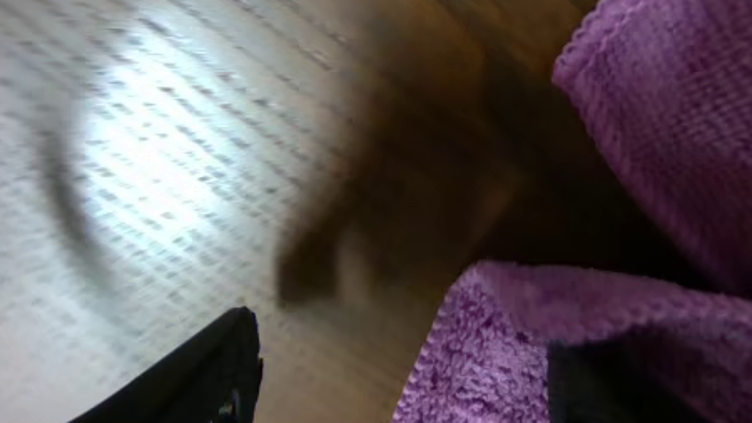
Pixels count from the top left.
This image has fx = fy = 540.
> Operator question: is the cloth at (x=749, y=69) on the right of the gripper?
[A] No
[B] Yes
B
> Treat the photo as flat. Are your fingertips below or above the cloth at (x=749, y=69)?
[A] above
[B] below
B
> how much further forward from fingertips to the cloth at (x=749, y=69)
0.3 inches
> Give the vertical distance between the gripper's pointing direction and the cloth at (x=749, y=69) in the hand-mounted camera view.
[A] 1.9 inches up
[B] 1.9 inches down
A
